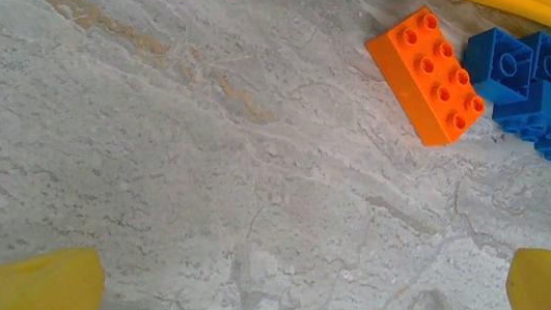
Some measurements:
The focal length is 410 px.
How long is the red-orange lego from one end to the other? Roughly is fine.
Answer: The overall length of the red-orange lego works out to 60 millimetres.
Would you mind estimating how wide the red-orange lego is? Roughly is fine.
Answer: Side to side, the width of the red-orange lego is about 35 millimetres.
